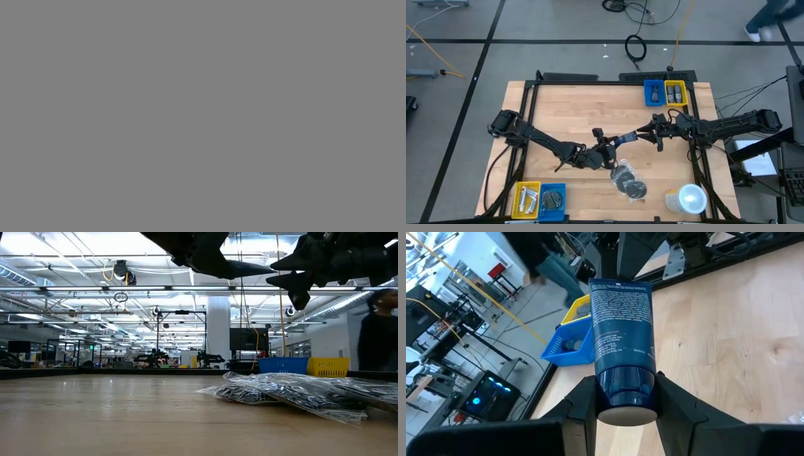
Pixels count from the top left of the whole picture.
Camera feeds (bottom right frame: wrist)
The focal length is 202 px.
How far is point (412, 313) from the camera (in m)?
2.009
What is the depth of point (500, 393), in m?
2.308
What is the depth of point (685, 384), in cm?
29.4
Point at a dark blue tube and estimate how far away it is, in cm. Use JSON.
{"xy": [623, 347], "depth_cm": 9.4}
